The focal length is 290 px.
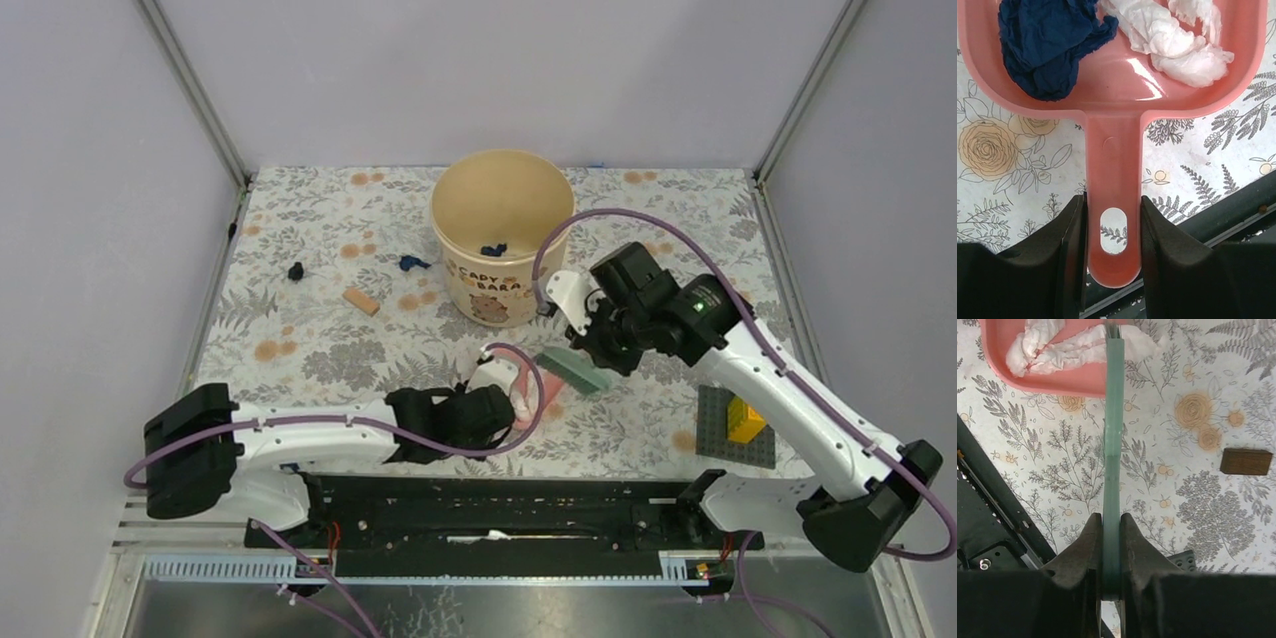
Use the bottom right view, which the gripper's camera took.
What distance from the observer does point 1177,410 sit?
33.6 centimetres

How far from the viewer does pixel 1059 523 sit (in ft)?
1.202

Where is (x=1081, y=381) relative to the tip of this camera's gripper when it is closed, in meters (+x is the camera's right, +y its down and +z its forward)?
(-0.034, -0.120, 0.149)

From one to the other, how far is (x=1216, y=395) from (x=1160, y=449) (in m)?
0.089

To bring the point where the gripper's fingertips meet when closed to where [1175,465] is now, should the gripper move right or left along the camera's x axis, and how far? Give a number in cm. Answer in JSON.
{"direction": "right", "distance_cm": 7.7}

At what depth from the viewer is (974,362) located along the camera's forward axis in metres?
0.289

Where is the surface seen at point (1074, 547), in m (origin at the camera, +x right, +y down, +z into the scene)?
(-0.014, 0.023, 0.095)

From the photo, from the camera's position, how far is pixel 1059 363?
0.275 m

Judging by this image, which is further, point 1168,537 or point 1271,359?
point 1168,537

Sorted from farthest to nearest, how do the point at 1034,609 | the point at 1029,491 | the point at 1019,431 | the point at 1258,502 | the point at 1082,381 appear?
the point at 1258,502 > the point at 1029,491 > the point at 1019,431 > the point at 1082,381 > the point at 1034,609

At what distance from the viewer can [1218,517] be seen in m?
0.397

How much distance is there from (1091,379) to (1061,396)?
3.8cm

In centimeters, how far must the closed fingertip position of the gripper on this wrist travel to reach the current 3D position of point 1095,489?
20.8

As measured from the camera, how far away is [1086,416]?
1.062 feet

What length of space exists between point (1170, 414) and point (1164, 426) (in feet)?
0.049

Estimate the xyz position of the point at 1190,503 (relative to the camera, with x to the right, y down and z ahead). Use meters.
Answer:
(0.097, 0.033, 0.382)

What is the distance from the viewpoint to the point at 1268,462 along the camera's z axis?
359 millimetres

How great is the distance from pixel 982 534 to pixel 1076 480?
0.137 metres

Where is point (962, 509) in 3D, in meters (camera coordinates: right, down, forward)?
(-0.185, 0.037, 0.341)

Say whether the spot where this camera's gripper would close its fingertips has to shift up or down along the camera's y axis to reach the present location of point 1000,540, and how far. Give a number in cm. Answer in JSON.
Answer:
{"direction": "down", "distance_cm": 5.9}

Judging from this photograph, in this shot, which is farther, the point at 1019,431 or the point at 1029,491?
the point at 1029,491

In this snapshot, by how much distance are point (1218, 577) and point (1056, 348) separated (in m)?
0.283

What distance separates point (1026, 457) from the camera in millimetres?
331

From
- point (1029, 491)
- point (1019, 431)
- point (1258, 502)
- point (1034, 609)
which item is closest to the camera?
point (1034, 609)

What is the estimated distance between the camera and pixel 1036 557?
0.385m

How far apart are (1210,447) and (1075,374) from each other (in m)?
0.183
